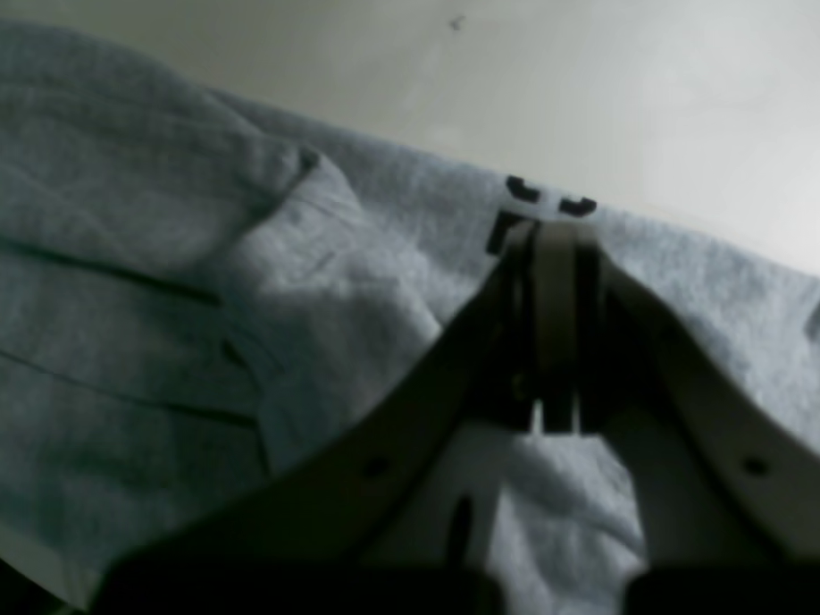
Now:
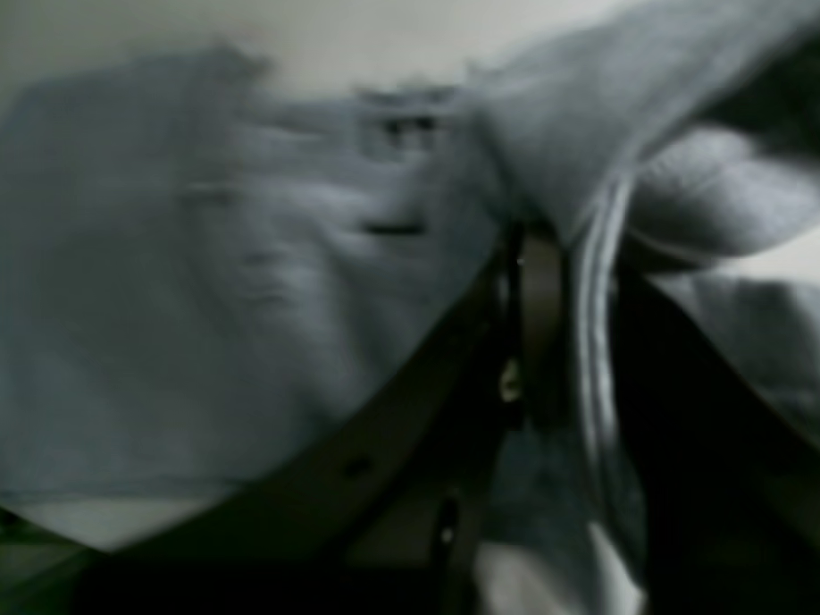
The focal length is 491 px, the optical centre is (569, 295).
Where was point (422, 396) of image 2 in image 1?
on the gripper
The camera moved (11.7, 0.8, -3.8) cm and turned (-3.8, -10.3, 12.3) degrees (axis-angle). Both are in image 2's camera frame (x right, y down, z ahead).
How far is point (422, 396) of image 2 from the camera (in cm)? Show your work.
Match in image 1: it moves with the camera, so can't triangulate
Depth ≈ 6.9 cm
